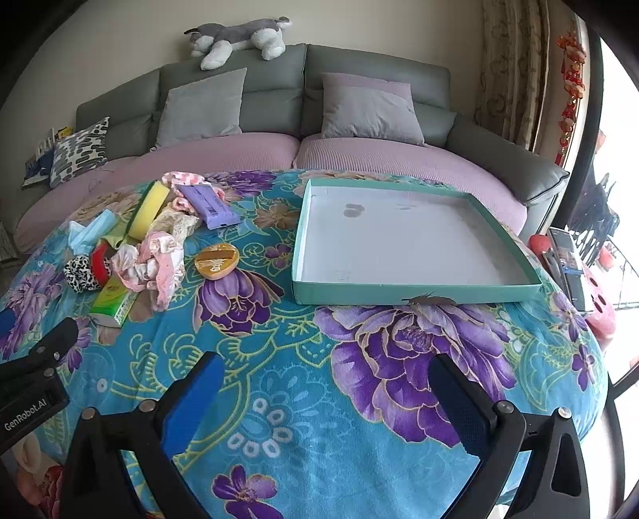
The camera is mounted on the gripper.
Point [284, 75] is how far from the camera?
a) 147 centimetres
b) 27 centimetres
c) 84 centimetres
d) 48 centimetres
Answer: c
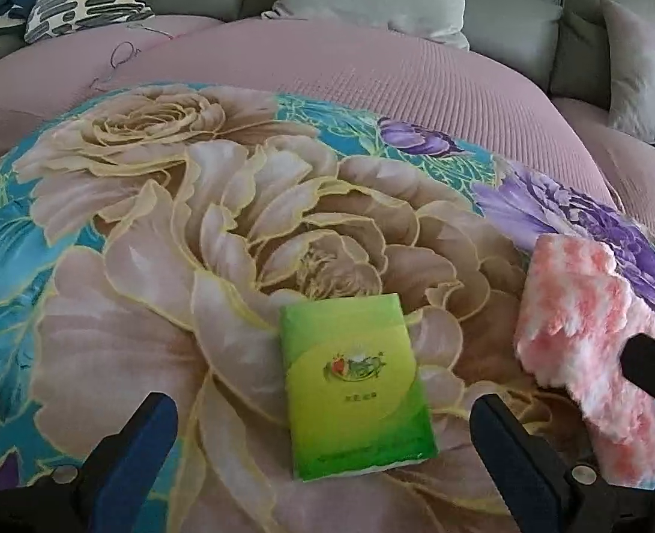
Point [193, 39] is how far from the camera?
a) 50 centimetres
b) 15 centimetres
c) 8 centimetres
d) 27 centimetres
Answer: a
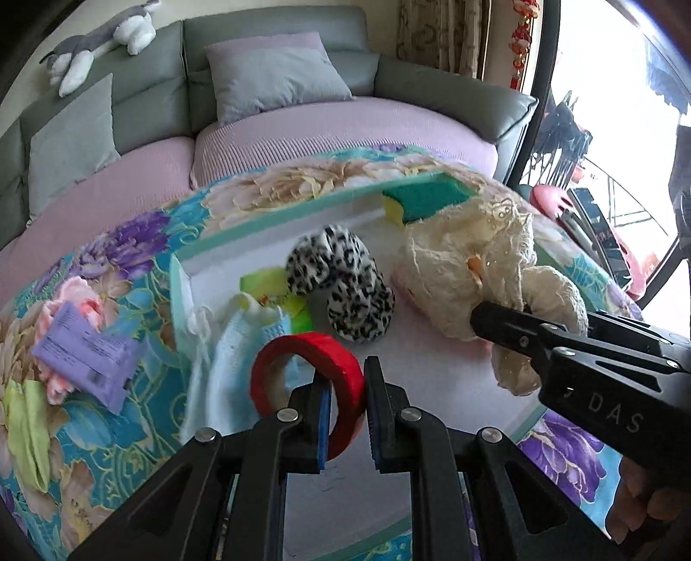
Point [412, 442] is how far from the camera?
a) 12 centimetres
b) 7 centimetres
c) 4 centimetres
Answer: b
